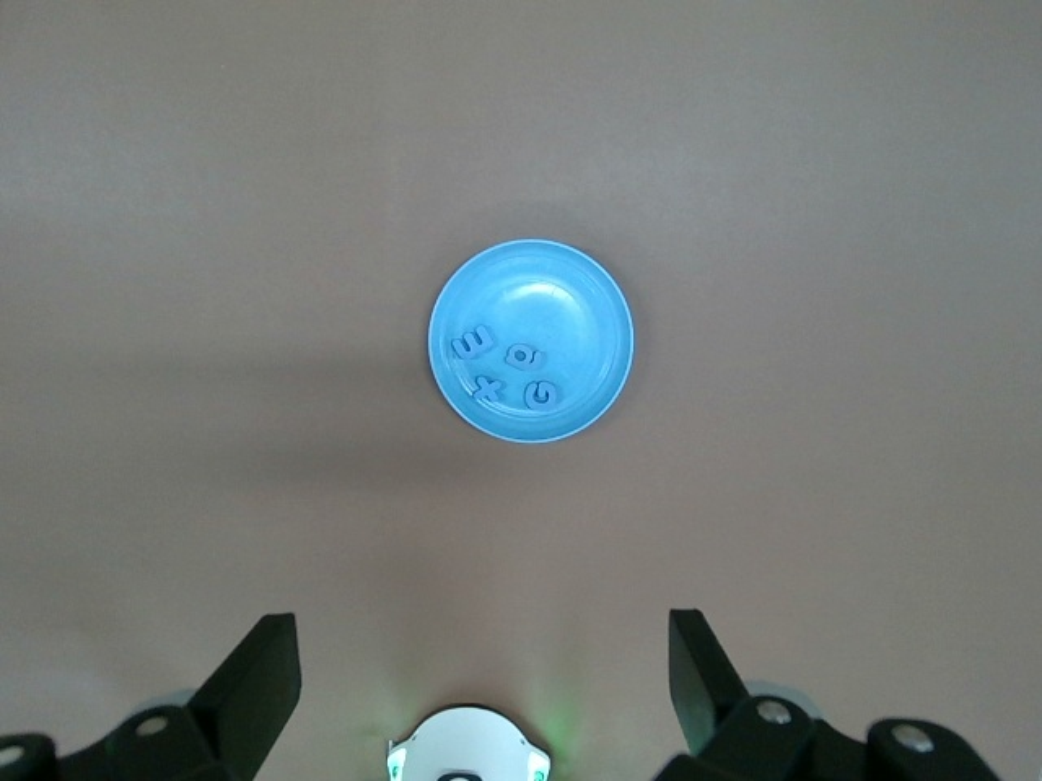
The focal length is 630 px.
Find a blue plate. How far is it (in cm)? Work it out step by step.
Location: (529, 340)
Edge pixels: (429, 340), (632, 340)
Apparent size = 632 - 429 = 203 px
Physical size: about 19.7 cm
Depth = focal length * physical size / apparent size = 630 * 19.7 / 203 = 61.1 cm
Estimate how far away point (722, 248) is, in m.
0.610
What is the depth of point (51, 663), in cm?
71.8
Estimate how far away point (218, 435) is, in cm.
65.6
